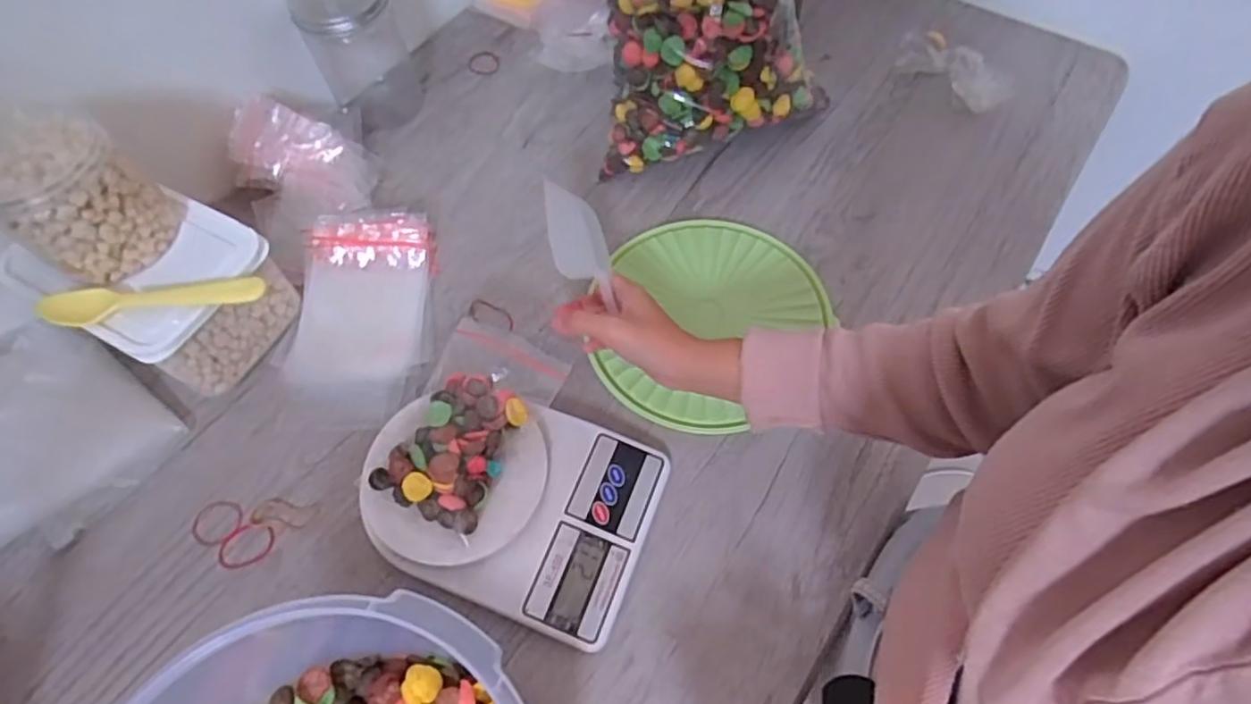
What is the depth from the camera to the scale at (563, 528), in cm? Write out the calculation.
Edges: (367, 450), (638, 559)
Real span across the view ≈ 21.1 cm
Span in the image = √((638 − 367)² + (559 − 450)²) = 292 px
Focal length ≈ 660 px
Distance from the camera = focal length × real span ÷ span in the image = 660 × 21.1 ÷ 292 = 47.7 cm
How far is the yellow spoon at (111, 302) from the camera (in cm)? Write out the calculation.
Edges: (36, 315), (266, 282)
Real span across the view ≈ 17.2 cm
Span in the image = √((266 − 36)² + (315 − 282)²) = 232 px
Distance from the camera = focal length × real span ÷ span in the image = 660 × 17.2 ÷ 232 = 48.9 cm
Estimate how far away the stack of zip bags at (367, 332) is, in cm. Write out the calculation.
Edges: (384, 210), (342, 427)
Real span across the view ≈ 19.1 cm
Span in the image = √((384 − 342)² + (427 − 210)²) = 221 px
Distance from the camera = focal length × real span ÷ span in the image = 660 × 19.1 ÷ 221 = 57.0 cm
